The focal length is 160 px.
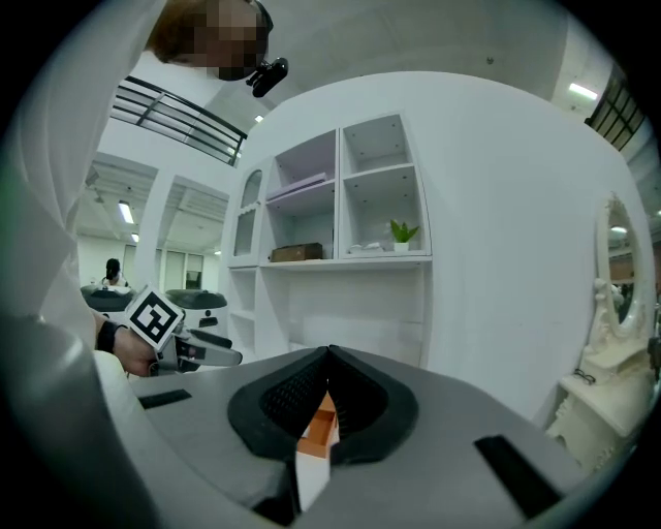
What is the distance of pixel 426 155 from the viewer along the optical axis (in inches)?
25.12

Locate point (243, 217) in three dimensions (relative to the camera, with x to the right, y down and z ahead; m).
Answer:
(-0.511, -0.279, 0.825)

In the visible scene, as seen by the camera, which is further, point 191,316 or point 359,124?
point 191,316

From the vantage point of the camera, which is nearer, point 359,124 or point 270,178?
point 359,124

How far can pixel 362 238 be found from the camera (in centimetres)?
71.2

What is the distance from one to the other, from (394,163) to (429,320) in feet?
2.533

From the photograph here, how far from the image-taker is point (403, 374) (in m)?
0.067

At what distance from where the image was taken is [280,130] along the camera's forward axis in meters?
1.405

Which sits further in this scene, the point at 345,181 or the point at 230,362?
the point at 345,181

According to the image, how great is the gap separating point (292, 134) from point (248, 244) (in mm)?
1270

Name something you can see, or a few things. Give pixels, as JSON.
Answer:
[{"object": "box", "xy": [320, 426]}]

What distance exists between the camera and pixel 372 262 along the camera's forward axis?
47.7cm

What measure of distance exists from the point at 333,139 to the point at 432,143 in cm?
53.6

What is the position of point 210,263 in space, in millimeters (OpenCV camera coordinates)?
(-3273, -29, 3637)

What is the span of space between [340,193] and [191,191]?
2.547 metres

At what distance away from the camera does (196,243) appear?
11.488 ft

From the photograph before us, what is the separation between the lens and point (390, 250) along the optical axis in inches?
25.91

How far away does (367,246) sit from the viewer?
0.517 m
